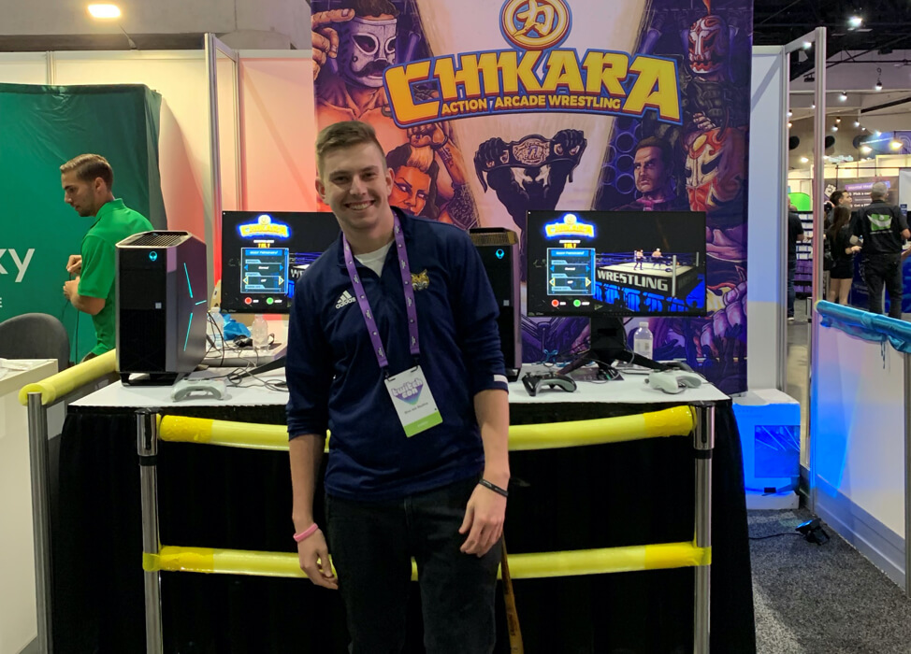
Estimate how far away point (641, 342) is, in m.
2.834
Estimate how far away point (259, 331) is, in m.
2.998
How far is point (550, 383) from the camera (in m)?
2.256
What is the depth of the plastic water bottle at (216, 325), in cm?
326.8
